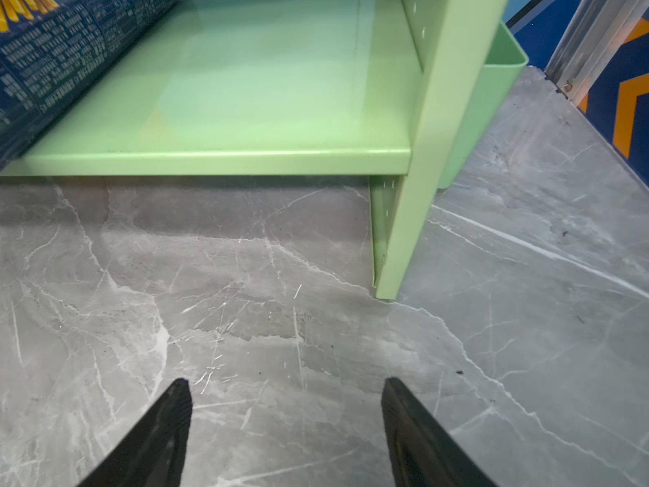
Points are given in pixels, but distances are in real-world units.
As the crow flies, pixel 343,408 to pixel 399,107 is 15.5 centimetres.
As the crow flies, pixel 599,171 to pixel 367,389 is 27.2 centimetres.
As the crow flies, pixel 140,218 to pixel 383,434 is 26.5 centimetres.
From the lens, pixel 399,107 is about 11.3 centimetres away.
Along the camera's viewing axis, pixel 140,218 is 25.2 centimetres out.
When pixel 343,408 and pixel 420,319 are compared by distance to the camera, the closer is pixel 343,408.
Ranking pixel 599,171 and pixel 367,389 by depth, the farther comes out as pixel 599,171.
